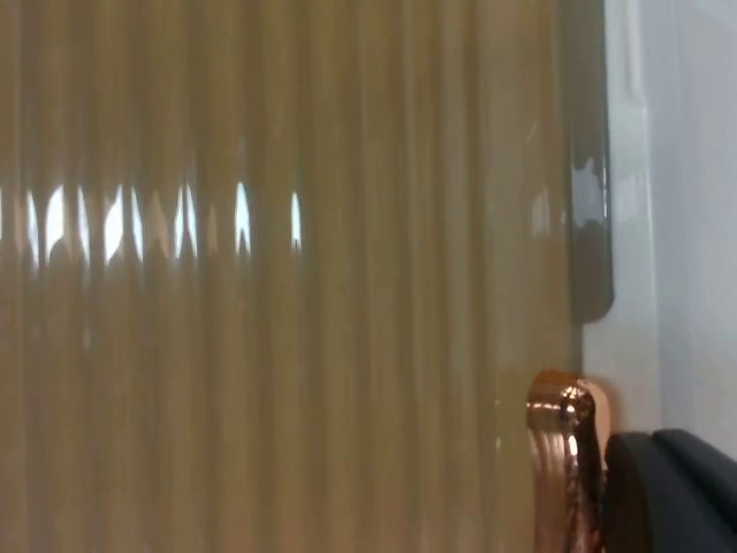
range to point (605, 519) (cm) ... 11.5
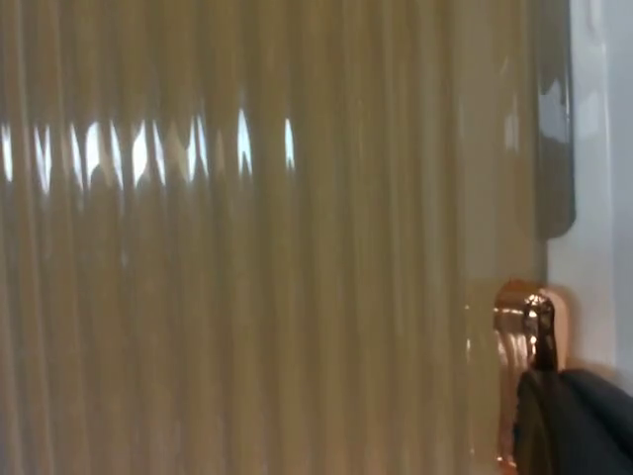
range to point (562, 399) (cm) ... 10.3
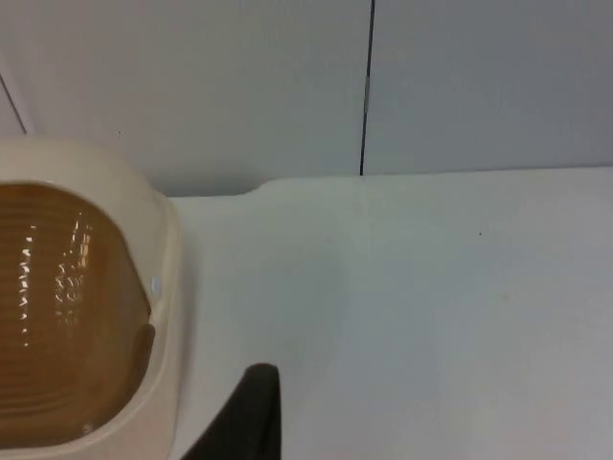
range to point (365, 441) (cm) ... 51.1
